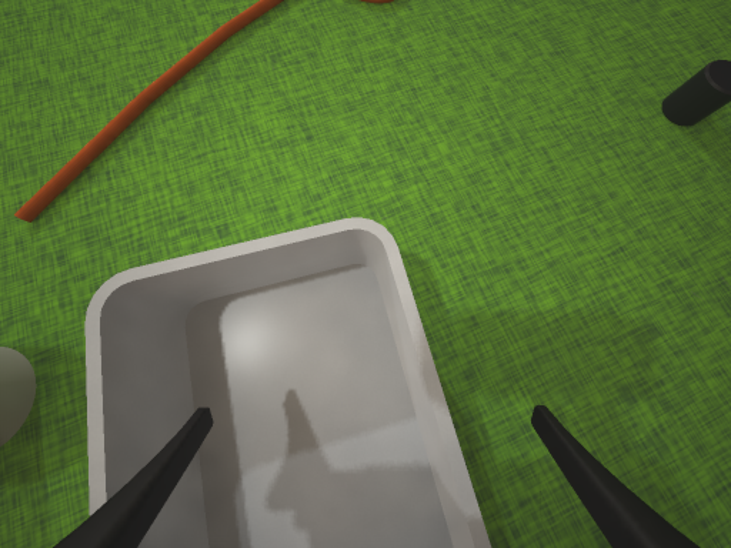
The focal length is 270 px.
left-right and up-down from the gripper's centerline to the cylinder (cm; use signs: + is right and up) = [18.3, 11.0]
lateral correction for pixel (637, 127) (cm; positive means right) = 16.3
forward distance from fingertips along the approach axis to the cylinder (cm) = 11.5
required end effector move to reach pixel (366, 447) (cm; count right and up and forward as positive) = [-0.1, -4.1, 2.0]
pixel (586, 229) lateral displacement from the gripper axis (cm; count right as positive) = 11.8
the tray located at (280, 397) from gripper fingertips (cm) = 5.5
